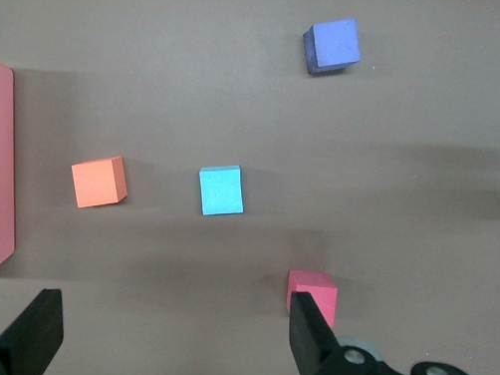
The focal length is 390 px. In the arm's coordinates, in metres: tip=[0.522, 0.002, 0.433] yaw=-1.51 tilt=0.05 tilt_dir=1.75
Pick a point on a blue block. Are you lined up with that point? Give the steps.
Blue block: pixel (220, 182)
Where the gripper would land: (209, 172)
Gap right in the picture ≈ 0.015 m
Gap up in the picture ≈ -0.014 m
Picture right, in the arm's axes = (cos(yaw), sin(yaw)) = (cos(-1.51), sin(-1.51)) = (0.061, -0.998)
Picture up, in the arm's axes = (-sin(yaw), cos(yaw)) = (0.998, 0.061)
Move = gap right · picture right + gap up · picture up = 0.015 · (0.061, -0.998) + (-0.014) · (0.998, 0.061) = (-0.013, -0.016) m
Target = tip + move = (0.522, 0.002) + (-0.013, -0.016) = (0.509, -0.014) m
Length of the move = √((-0.013)² + (-0.016)²) = 0.021 m
Lined up (within 0.02 m)? 0.021 ≥ 0.02, so no
